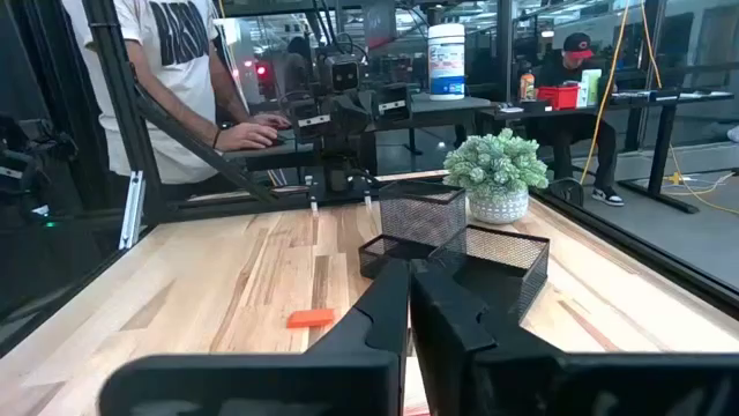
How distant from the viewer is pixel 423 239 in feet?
1.570

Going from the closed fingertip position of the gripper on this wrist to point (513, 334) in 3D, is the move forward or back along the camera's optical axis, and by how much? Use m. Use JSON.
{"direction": "back", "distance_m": 0.046}

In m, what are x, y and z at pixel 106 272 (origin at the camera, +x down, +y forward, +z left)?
(0.090, 0.531, 0.387)

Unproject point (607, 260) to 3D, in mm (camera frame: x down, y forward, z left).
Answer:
(65, 470, -292)

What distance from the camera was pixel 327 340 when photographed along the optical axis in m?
0.062

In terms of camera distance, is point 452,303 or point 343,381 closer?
point 343,381

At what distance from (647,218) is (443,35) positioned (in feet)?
7.337

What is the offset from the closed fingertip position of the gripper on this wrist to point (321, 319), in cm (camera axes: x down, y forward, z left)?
(9.8, 28.6, 6.9)

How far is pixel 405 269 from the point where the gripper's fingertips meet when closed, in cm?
1.3

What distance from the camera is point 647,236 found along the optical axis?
89.68 inches

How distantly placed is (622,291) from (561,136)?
2702mm

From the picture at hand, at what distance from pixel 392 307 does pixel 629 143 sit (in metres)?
4.820

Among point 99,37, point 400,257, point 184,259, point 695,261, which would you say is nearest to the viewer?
point 400,257

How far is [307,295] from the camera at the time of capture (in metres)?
0.442

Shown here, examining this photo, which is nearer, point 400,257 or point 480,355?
point 480,355

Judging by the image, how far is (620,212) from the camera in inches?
104.78

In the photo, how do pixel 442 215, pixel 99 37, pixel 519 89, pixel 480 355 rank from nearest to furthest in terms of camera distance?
pixel 480 355 < pixel 442 215 < pixel 99 37 < pixel 519 89

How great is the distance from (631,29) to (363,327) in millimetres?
3813

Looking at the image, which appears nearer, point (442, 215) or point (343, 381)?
point (343, 381)

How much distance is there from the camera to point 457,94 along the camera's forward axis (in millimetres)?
1146

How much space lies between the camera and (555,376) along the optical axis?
3.6 cm

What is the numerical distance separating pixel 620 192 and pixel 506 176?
305.9cm

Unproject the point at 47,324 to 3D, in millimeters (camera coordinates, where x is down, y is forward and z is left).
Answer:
(129, 417, 370)

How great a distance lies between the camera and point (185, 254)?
56.9 cm

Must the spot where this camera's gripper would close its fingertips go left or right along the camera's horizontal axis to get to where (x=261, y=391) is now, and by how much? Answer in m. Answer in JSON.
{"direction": "left", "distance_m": 0.022}

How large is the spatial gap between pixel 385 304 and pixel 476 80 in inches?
131.46

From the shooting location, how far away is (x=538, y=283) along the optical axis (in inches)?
16.20
